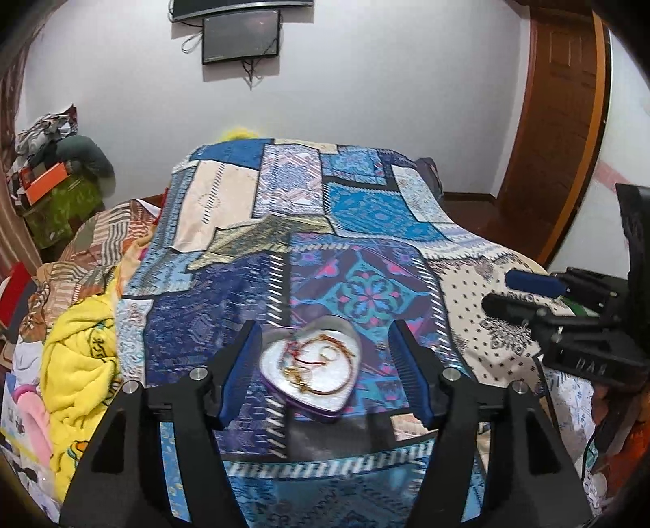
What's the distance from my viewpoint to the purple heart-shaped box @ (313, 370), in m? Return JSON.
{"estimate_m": 0.204}
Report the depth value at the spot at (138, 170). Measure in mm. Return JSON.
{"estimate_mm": 1131}
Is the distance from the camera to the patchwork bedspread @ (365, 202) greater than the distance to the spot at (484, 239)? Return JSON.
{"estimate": true}
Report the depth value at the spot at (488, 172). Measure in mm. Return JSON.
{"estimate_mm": 1730}
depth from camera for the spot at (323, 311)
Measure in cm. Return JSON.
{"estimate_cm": 27.8}
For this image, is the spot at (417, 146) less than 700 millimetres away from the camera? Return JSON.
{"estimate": false}
